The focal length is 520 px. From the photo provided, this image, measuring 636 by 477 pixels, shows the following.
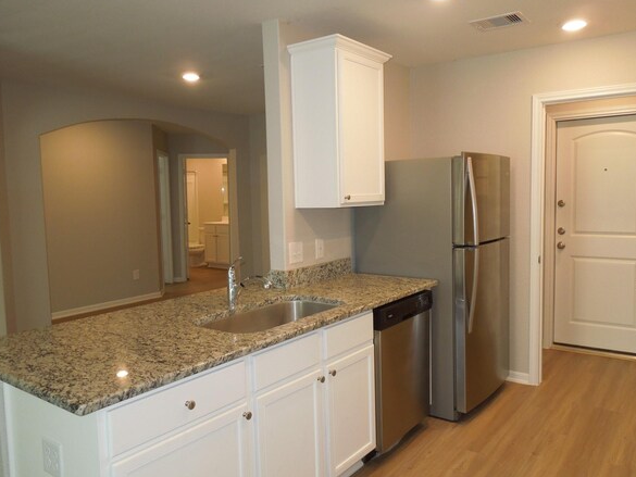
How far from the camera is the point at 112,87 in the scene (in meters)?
4.73

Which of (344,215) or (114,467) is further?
(344,215)

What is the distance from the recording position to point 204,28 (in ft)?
9.82

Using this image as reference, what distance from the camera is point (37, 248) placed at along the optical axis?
15.5 ft

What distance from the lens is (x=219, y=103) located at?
222 inches

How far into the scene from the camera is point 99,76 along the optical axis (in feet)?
13.9

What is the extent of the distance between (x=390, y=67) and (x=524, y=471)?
2765 millimetres

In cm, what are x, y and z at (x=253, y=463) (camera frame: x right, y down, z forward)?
(-24, 86, 197)

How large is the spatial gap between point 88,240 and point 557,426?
5.35 meters

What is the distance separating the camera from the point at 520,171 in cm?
370

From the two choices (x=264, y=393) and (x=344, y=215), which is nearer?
(x=264, y=393)

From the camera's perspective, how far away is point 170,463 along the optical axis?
1653mm

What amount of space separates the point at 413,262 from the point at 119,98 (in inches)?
138

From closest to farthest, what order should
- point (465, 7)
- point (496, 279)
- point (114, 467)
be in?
point (114, 467) < point (465, 7) < point (496, 279)

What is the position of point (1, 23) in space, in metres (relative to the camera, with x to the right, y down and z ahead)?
(-1.75, -1.19, 2.84)

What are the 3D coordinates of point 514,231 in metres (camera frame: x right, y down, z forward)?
(1.42, -0.05, 3.74)

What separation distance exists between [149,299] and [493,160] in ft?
16.9

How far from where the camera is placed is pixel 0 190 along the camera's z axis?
14.1 ft

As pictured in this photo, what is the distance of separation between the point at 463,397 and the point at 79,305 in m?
4.81

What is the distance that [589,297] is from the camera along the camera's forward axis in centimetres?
437

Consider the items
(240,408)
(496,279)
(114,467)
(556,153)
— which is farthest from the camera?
(556,153)

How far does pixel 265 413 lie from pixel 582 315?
3.44 meters
